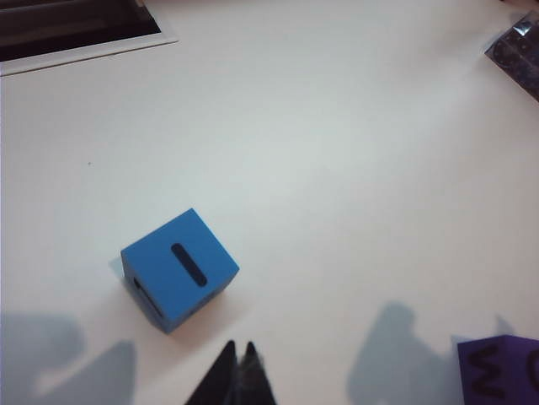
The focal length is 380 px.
The straight-line distance between the gripper tips and the purple block at pixel [500, 364] is two hundred fifty-four millimetres.
The straight-line distance between the gripper tips and the blue block at pixel [178, 266] is one hundred forty-two millimetres.
